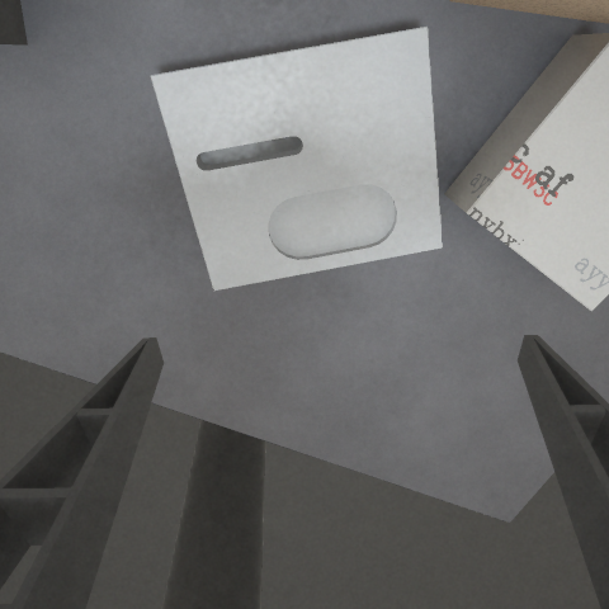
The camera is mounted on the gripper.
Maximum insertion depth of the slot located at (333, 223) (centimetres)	0.4 centimeters
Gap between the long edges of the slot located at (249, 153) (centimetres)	0.9 centimeters
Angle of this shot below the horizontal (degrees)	64 degrees
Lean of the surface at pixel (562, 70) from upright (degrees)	0 degrees
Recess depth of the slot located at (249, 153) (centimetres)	1.5 centimeters
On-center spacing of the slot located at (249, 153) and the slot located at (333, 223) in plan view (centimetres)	5.3 centimeters
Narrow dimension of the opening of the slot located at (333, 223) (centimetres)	3.4 centimeters
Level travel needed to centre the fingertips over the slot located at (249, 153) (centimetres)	3.5 centimeters
